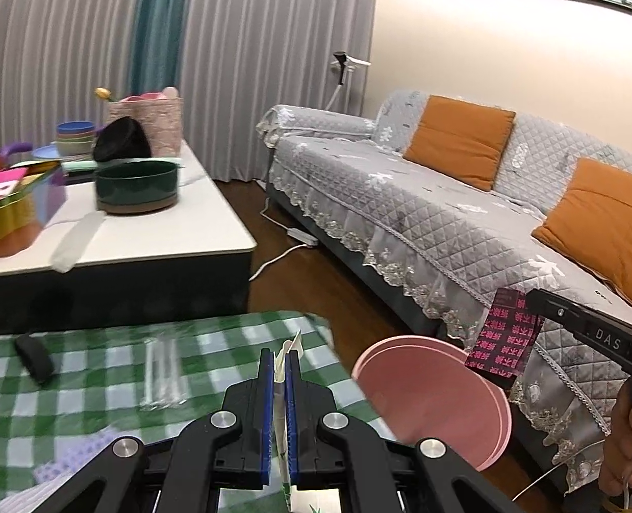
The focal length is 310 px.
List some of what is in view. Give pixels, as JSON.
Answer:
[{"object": "clear plastic sleeve", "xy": [162, 373]}]

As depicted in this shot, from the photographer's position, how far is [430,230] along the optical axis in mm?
784

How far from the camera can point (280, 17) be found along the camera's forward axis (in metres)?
1.77

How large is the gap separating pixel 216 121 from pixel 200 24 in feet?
2.44

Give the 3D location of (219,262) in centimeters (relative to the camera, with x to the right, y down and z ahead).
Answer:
(-11.2, 0.6, 35.6)

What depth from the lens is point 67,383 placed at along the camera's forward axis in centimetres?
23.6

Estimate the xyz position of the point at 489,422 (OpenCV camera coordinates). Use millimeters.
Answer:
(274, 244, 377)

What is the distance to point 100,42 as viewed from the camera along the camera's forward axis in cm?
129.0

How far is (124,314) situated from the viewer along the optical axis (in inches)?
12.75

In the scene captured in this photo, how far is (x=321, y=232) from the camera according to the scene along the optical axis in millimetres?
1307

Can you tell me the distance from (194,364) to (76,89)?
2.11m

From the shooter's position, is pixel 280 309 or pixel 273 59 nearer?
pixel 280 309

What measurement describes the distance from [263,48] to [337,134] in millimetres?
873

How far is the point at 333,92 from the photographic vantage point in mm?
2215

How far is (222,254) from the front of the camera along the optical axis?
353mm

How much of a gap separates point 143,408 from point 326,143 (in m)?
1.52

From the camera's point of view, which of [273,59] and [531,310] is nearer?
[531,310]

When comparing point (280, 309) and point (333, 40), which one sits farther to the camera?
point (333, 40)
